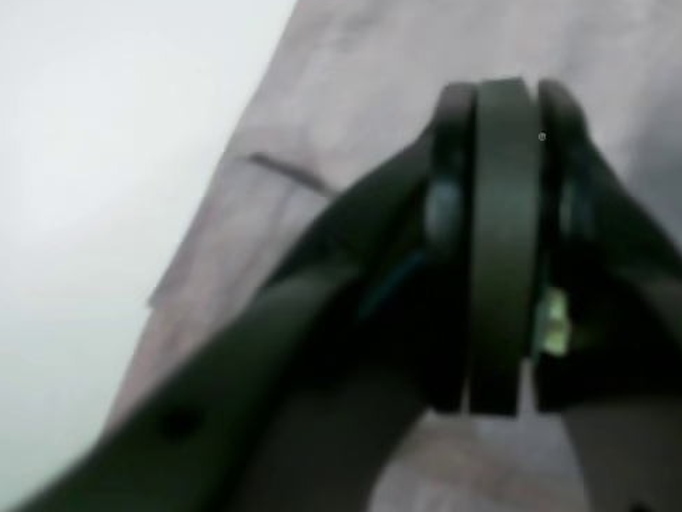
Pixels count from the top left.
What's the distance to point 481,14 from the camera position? approximately 19.6 cm
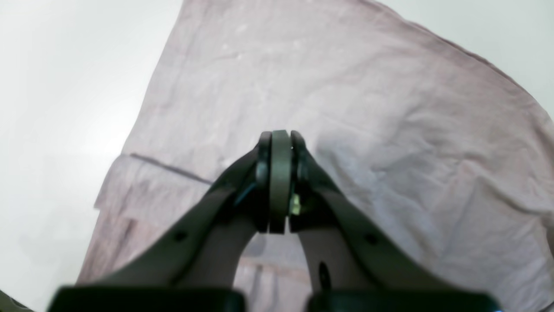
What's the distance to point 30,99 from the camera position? approximately 16.7 cm
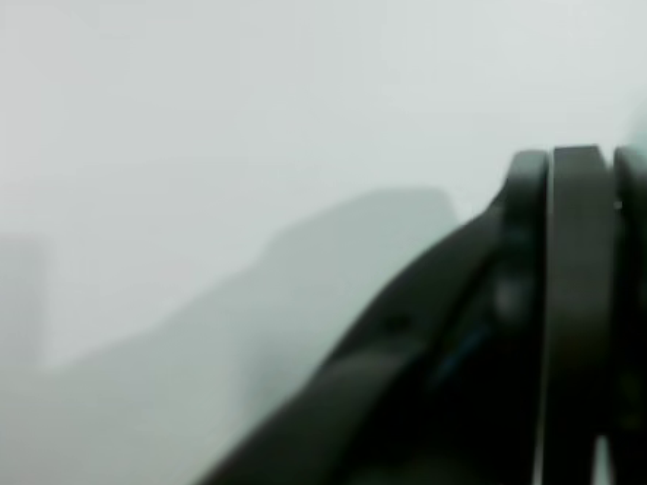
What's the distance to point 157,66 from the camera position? approximately 14.1 cm
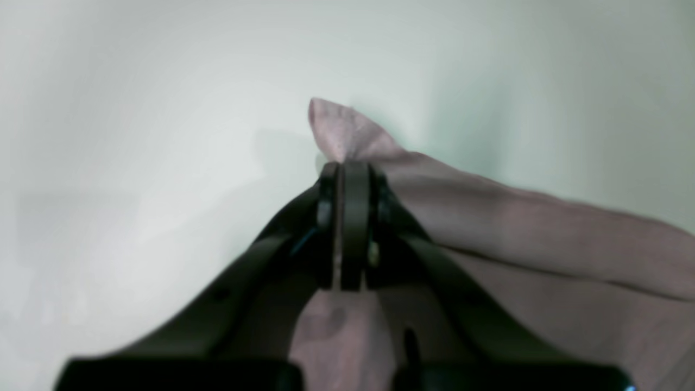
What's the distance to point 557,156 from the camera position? approximately 20.6 cm
